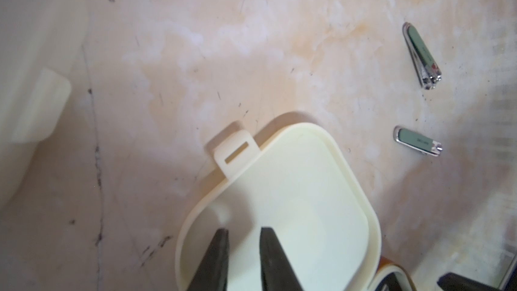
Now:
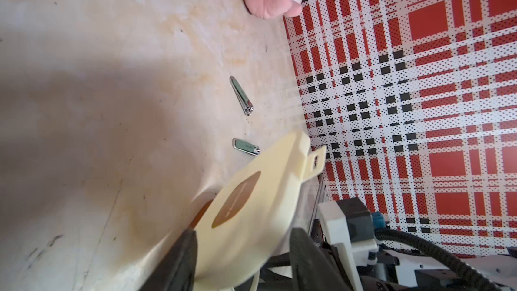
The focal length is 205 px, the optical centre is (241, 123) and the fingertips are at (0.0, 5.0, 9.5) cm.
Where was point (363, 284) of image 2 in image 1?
out of view
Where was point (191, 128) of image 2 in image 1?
[333, 109]
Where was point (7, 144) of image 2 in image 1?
[120, 128]
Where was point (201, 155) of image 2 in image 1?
[344, 150]
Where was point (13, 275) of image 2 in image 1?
[129, 270]
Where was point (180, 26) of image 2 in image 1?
out of view
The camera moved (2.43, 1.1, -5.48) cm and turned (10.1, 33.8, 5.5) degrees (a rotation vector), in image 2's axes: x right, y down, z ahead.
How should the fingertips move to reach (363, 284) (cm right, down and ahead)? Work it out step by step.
Match in image 1: out of view, so can't triangulate
Depth by eye ≈ 22.7 cm
Right of the camera ≈ 13.6 cm
Down from the camera ≈ 16.8 cm
From the fingertips = (right, down, depth) - fingertips = (13.6, 16.8, 22.7) - (0.0, 5.0, 9.5) = (13.6, 11.8, 13.2) cm
Between the fingers? no
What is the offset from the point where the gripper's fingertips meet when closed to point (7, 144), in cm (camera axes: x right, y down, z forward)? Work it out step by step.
Match in image 1: (120, 128)
Lens distortion: small
With the camera's turn undone = (120, 128) rotated by (-10.1, -33.8, -5.5) degrees = (-196, 225)
Shift in x = -196 - 7 = -203 px
Pixels from centre = -196 - 241 = -437 px
Depth = (focal length × move right - pixels from centre × move ahead) / shift = (205 × 2.43 - (-437) × (-5.48)) / (-203) = (498.15 - 2394.76) / (-203) = -1896.61 / (-203) = 9.3 cm
Right of the camera = (x - centre x) × depth / focal length = (7 - 241) × 9.3 / 205 = -10.6 cm
Down from the camera = (y - centre y) × depth / focal length = (144 - 123) × 9.3 / 205 = 1.0 cm
From the fingertips = (right, down, depth) - fingertips = (-10.6, 1.0, 9.3) - (0.0, 5.0, 9.5) = (-10.6, -4.0, -0.2) cm
Between the fingers? no
